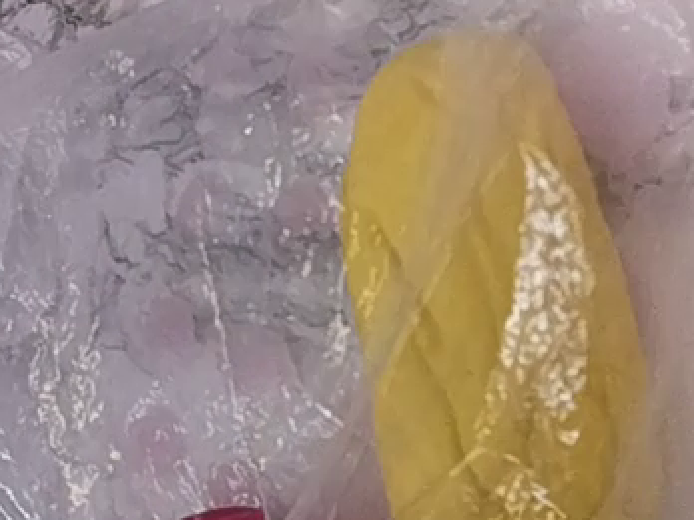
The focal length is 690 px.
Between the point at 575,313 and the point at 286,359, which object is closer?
the point at 575,313

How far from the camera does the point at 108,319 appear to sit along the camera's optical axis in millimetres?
240

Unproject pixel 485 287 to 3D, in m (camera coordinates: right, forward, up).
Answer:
(0.023, 0.111, -0.004)

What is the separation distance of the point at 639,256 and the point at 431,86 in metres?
0.052

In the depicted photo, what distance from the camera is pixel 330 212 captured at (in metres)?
0.179

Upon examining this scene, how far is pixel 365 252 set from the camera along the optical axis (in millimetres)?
122

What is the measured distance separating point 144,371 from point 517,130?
160 millimetres

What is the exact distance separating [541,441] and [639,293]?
0.129 feet

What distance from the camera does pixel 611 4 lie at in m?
0.134

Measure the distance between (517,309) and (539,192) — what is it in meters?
0.020

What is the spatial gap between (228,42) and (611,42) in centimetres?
12.3

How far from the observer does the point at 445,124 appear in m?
0.120

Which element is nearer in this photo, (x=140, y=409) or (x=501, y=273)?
(x=501, y=273)

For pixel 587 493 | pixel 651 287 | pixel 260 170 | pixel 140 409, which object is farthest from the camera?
pixel 140 409

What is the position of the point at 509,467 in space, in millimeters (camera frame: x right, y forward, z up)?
(27, 106, -33)

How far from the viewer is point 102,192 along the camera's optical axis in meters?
0.250

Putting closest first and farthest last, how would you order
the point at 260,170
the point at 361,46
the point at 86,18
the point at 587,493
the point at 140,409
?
the point at 587,493 → the point at 361,46 → the point at 260,170 → the point at 140,409 → the point at 86,18

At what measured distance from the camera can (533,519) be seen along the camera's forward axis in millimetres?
104

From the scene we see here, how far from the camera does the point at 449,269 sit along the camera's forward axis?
0.373 feet

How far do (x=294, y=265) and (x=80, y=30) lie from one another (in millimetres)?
175

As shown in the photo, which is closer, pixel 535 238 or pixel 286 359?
pixel 535 238

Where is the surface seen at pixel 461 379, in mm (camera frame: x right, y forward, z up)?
(19, 111, -19)

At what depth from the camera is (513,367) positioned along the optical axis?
10.8 cm
